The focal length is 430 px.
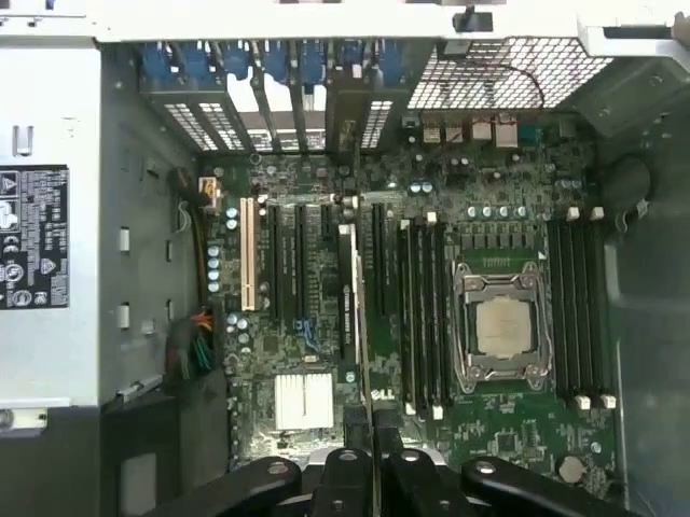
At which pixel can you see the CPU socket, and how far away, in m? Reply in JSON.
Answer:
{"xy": [501, 324], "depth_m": 0.335}

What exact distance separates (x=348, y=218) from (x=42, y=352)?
0.601 ft

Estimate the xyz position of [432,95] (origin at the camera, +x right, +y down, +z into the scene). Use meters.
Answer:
(0.061, -0.116, 0.290)

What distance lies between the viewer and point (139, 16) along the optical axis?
0.627 feet

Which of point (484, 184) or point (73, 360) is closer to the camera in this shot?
point (73, 360)

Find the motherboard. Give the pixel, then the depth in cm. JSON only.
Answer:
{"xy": [278, 444], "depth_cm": 32.8}

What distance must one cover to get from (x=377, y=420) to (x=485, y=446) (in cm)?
22.7

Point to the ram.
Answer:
[362,333]

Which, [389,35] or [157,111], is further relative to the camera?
[157,111]

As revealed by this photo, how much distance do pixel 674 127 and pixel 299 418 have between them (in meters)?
0.325

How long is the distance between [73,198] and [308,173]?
185mm

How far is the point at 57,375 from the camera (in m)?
0.185

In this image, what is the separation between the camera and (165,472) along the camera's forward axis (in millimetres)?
207

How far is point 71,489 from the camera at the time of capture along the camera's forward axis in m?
0.180

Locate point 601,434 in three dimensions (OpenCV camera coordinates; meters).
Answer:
(0.207, 0.136, 0.339)

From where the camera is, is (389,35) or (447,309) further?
(447,309)

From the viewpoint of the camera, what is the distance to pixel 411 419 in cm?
33.4

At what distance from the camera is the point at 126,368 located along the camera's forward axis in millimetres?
213

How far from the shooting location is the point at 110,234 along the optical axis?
0.201 meters

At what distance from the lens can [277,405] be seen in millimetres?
319
